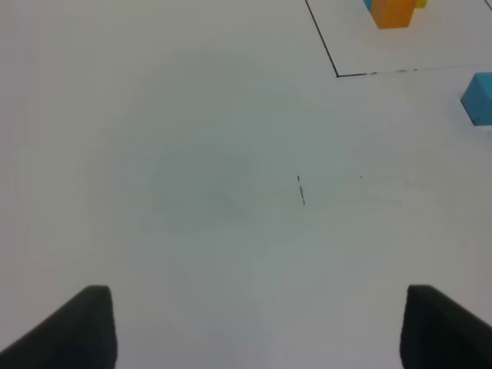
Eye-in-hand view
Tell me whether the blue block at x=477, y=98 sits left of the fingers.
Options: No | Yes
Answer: No
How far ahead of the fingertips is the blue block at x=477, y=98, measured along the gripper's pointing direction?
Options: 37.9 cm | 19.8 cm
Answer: 37.9 cm
